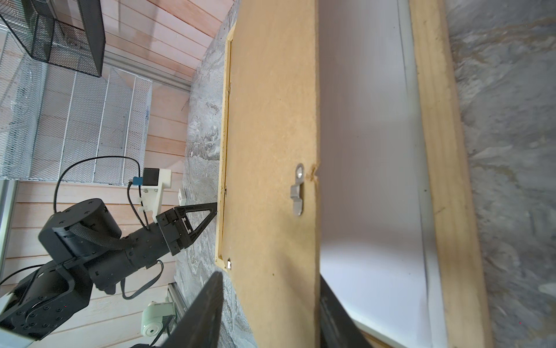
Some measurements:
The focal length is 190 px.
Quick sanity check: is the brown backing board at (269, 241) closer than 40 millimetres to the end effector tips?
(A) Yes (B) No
A
